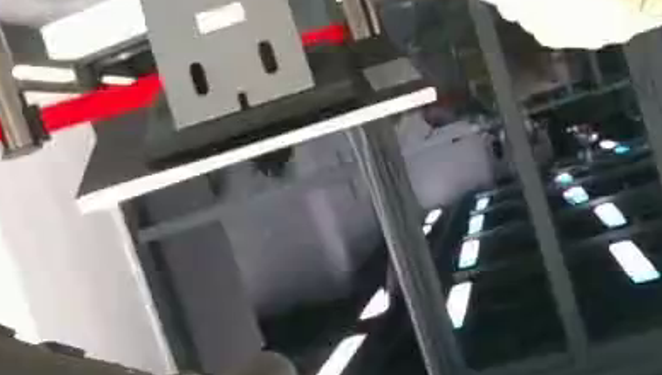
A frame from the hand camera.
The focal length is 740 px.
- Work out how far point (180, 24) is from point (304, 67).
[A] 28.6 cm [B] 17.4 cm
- [B] 17.4 cm
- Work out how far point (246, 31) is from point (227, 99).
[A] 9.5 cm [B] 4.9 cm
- [A] 9.5 cm
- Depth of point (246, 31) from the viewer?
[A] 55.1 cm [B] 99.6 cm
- [B] 99.6 cm
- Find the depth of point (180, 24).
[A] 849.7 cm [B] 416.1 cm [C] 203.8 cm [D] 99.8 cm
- [D] 99.8 cm
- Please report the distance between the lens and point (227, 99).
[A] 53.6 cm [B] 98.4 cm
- [B] 98.4 cm
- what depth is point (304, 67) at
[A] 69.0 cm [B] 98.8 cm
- [B] 98.8 cm
